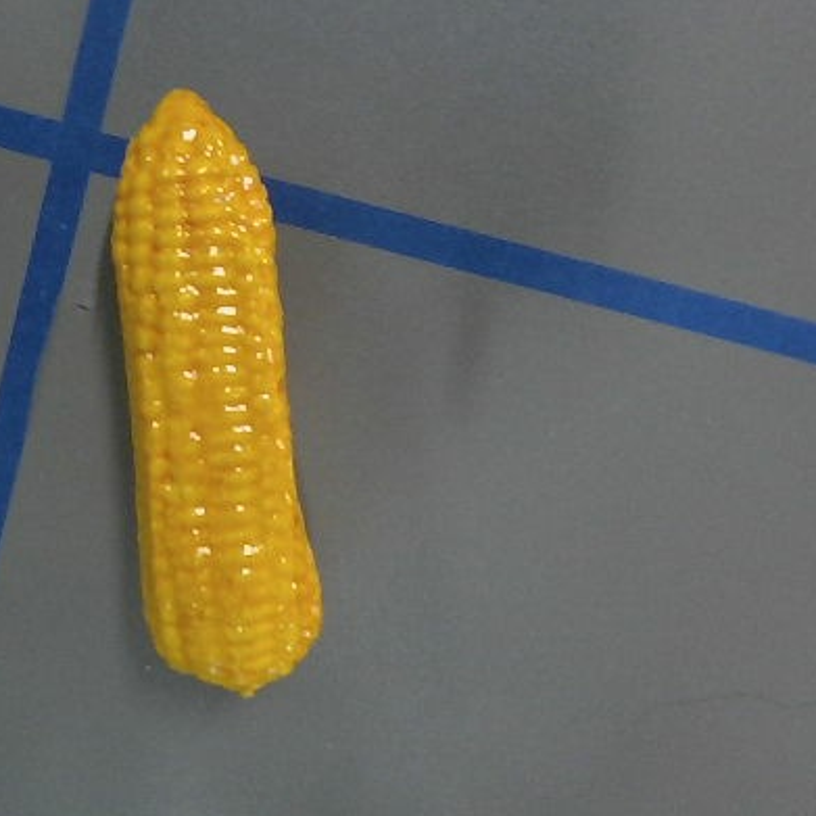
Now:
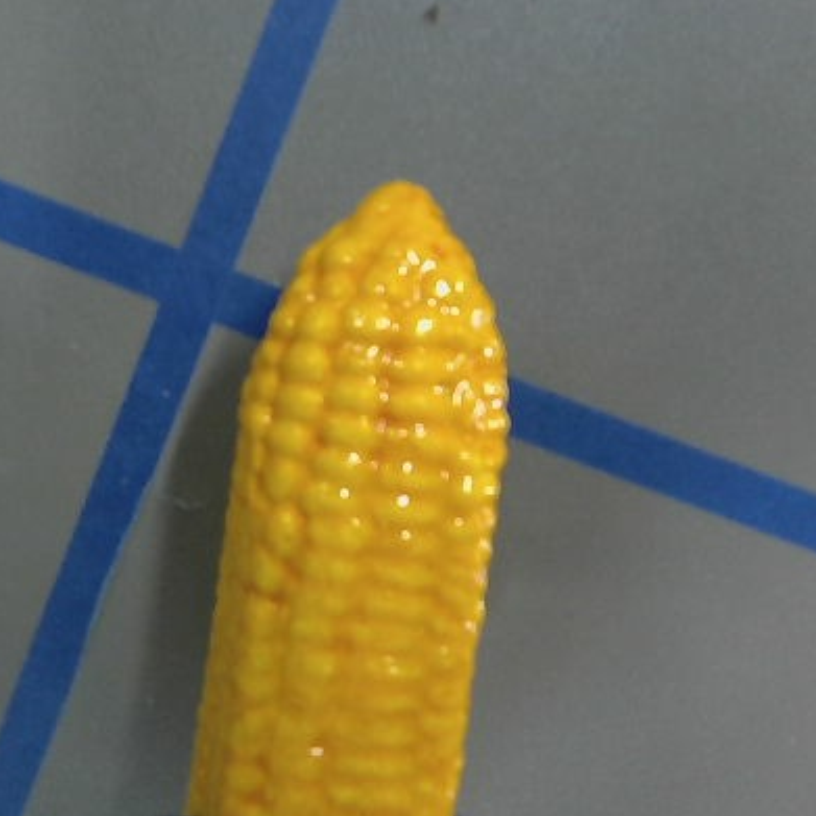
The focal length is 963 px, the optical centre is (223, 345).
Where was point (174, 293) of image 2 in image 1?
[60, 153]
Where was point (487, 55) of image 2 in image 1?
out of view
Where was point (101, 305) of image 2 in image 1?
[10, 168]
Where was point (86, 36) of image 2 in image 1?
out of view
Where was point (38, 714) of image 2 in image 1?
[1, 471]
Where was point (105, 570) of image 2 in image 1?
[36, 360]
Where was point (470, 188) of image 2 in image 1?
[258, 55]
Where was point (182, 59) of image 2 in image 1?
out of view
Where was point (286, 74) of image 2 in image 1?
out of view
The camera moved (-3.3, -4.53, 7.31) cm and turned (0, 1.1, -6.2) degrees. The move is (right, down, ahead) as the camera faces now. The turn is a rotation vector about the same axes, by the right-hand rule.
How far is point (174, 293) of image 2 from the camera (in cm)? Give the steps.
Same point in image 1: (60, 153)
Lens distortion: small
With the camera's turn undone = (60, 153) rotated by (0, -1.1, 6.2) degrees = (63, 135)
Disparity in y = 135 - 293 = -158 px
Pixels from centre = 135 - 345 = -210 px
Depth = (focal length * move down - pixels from centre * move ahead) / disparity = (963 * (-4.53) - (-210) * 7.31) / (-158) = (-4362.39 - (-1535.1)) / (-158) = -2827.29 / (-158) = 17.9 cm
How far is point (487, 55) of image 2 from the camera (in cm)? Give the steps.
Same point in image 1: out of view, so can't triangulate
Depth: about 17.2 cm
